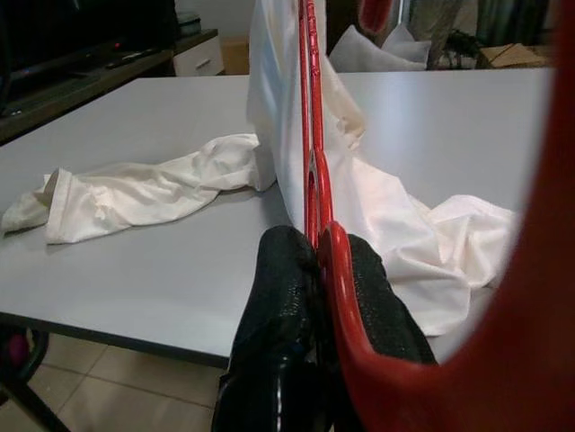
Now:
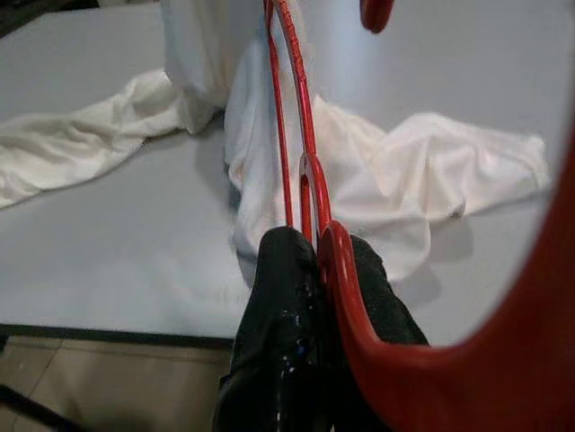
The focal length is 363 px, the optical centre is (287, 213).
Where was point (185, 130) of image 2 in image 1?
[253, 188]
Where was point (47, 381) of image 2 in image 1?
[70, 407]
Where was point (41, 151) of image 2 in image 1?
[135, 193]
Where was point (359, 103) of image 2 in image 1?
[406, 180]
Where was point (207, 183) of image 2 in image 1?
hidden
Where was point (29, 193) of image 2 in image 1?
[122, 227]
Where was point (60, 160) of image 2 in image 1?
[149, 202]
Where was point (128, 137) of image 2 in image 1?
[206, 188]
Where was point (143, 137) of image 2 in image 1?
[218, 190]
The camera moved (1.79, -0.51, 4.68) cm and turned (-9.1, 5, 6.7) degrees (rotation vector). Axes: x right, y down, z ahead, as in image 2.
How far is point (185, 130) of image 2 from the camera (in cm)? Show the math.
Same point in image 1: (253, 188)
Lens distortion: small
Without the rotation = (253, 188) rotated by (9.1, -5, -6.7) degrees = (213, 135)
Shift in x = 213 - 185 = 28 px
Pixels from centre = 213 - 287 = -74 px
Depth = (focal length × move right - pixels from centre × move ahead) / shift = (363 × 1.79 - (-74) × 4.68) / 28 = (649.77 - (-346.32)) / 28 = 996.09 / 28 = 35.6 cm
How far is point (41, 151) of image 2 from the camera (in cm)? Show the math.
Same point in image 1: (135, 193)
Lens distortion: small
Without the rotation = (135, 193) rotated by (9.1, -5, -6.7) degrees = (88, 153)
Shift in x = 88 - 41 = 47 px
Pixels from centre = 88 - 287 = -199 px
Depth = (focal length × move right - pixels from centre × move ahead) / shift = (363 × 1.79 - (-199) × 4.68) / 47 = (649.77 - (-931.32)) / 47 = 1581.09 / 47 = 33.6 cm
